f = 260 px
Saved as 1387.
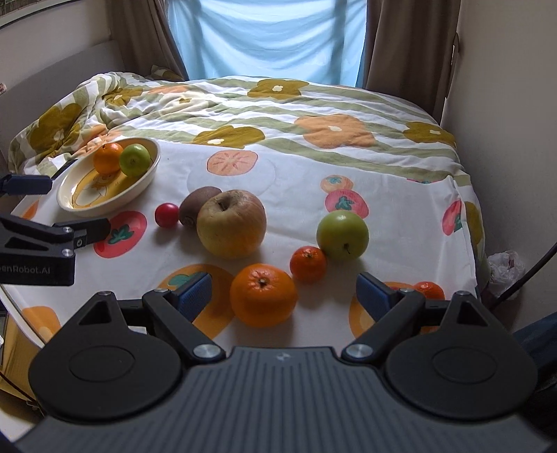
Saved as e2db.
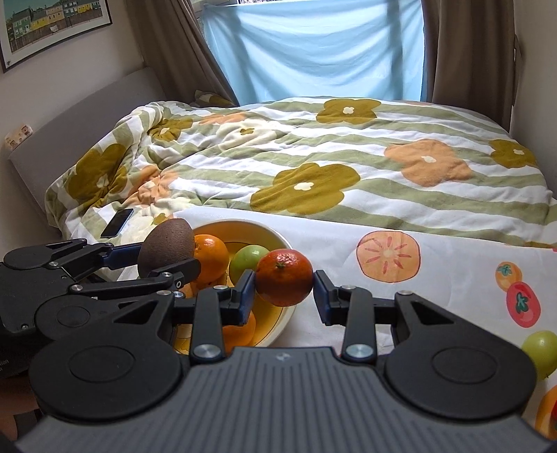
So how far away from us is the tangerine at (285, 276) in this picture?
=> 12.9cm
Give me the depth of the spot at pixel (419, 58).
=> 110.0cm
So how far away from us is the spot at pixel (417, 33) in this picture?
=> 100.4cm
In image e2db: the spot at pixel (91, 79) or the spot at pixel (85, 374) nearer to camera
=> the spot at pixel (85, 374)
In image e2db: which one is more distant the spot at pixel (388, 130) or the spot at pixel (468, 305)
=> the spot at pixel (388, 130)
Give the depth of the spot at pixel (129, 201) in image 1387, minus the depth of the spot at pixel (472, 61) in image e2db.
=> -53.2cm
